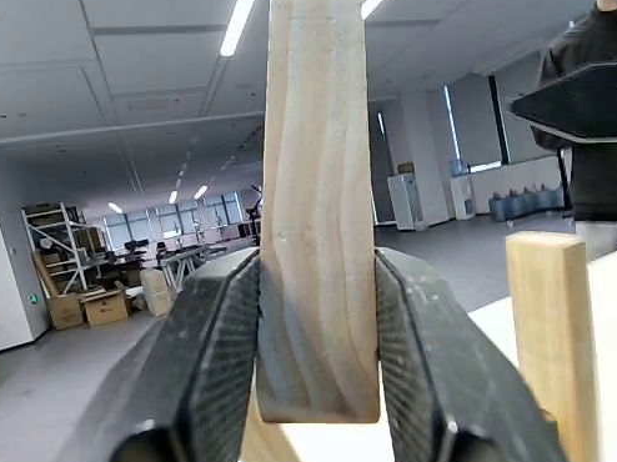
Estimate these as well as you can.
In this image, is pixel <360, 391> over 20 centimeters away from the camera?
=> nope
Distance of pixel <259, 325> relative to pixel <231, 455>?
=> 2.6 centimeters
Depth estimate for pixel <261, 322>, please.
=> 8.9 centimeters
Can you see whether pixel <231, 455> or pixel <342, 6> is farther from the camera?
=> pixel <342, 6>
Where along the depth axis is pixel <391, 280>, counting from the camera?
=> 8.1 centimeters
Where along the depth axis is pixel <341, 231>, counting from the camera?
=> 9.2 centimeters
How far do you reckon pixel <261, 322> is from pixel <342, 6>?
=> 8.6 centimeters
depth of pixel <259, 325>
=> 8.8 centimeters
